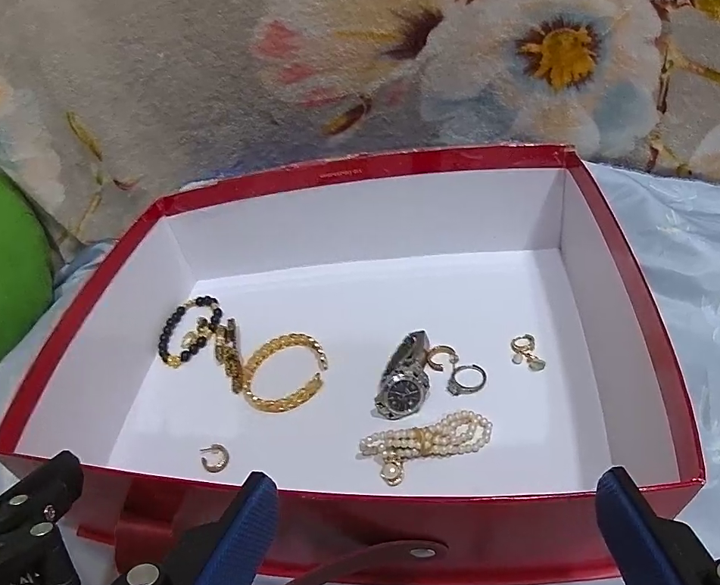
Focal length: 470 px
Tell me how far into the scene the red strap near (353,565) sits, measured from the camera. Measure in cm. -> 15.1 cm
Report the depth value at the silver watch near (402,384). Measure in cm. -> 25.2 cm
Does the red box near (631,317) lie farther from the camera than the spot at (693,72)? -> no
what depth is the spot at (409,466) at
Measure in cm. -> 22.9 cm
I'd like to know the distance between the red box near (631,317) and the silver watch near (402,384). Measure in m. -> 0.125 m
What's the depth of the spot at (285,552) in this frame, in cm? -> 17.8 cm
